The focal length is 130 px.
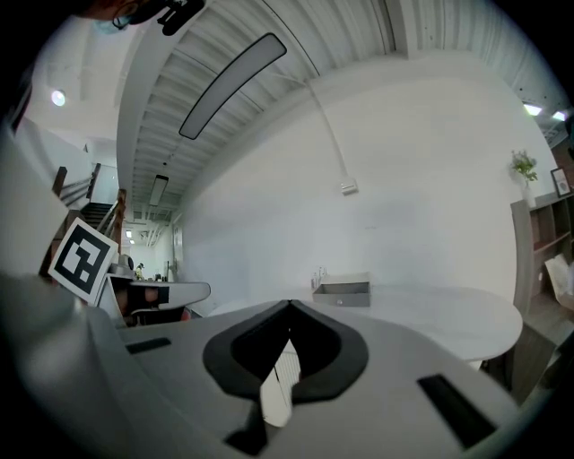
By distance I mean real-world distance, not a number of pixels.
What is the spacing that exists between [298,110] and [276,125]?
0.786 feet

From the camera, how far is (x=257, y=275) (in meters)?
1.077

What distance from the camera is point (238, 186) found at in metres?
1.289

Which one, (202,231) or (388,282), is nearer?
(388,282)

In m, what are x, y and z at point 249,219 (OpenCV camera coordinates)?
(-0.343, -0.112, 1.160)

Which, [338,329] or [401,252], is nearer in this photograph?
[338,329]

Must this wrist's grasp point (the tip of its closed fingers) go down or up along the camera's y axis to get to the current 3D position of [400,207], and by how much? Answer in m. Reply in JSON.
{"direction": "up", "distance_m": 0.179}

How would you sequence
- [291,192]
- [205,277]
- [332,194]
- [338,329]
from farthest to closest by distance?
[205,277], [291,192], [332,194], [338,329]

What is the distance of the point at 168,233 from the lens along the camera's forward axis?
3.057 metres

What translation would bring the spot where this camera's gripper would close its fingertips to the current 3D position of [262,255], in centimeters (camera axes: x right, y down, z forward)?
(-20.4, 13.9, 95.2)

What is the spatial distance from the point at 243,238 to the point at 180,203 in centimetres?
248.2

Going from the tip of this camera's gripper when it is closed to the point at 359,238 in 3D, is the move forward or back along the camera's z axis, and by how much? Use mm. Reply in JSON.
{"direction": "forward", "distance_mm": 583}

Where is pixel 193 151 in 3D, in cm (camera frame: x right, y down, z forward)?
(-137.4, -115.3, 154.7)

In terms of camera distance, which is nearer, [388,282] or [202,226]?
[388,282]

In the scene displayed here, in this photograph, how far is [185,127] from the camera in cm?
88.6

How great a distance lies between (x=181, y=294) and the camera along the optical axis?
0.400 ft

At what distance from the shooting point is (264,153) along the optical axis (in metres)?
1.119

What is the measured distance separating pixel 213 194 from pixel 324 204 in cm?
146.2

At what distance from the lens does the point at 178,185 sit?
2.180 m

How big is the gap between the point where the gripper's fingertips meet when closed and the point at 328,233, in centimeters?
72.3

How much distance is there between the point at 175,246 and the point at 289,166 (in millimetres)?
3161

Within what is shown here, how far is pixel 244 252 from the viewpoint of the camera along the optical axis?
46.41 inches

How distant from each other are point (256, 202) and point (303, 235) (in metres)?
0.522

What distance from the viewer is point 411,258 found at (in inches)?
21.06

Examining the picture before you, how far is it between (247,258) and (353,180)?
3.315 ft

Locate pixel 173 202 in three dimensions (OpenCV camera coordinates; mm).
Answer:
(-2617, -677, 2501)

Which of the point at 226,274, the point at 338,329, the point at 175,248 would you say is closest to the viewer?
the point at 338,329
